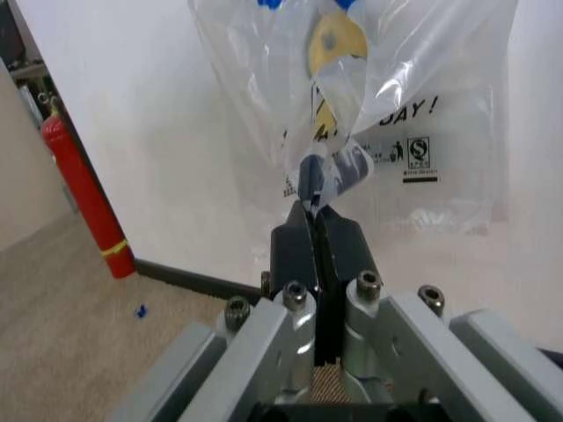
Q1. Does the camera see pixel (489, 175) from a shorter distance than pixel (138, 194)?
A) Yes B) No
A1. A)

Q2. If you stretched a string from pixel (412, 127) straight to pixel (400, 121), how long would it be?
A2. 0.016 meters

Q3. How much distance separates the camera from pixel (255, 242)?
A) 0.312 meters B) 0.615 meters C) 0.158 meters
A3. B)

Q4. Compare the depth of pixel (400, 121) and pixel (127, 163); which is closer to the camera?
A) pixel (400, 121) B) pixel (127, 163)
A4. A)

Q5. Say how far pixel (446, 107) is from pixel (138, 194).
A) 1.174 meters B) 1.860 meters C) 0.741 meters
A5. C)

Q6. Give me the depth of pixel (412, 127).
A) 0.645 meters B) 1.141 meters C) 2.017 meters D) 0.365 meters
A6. D)

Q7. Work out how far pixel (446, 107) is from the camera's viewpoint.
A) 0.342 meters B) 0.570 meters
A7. A)

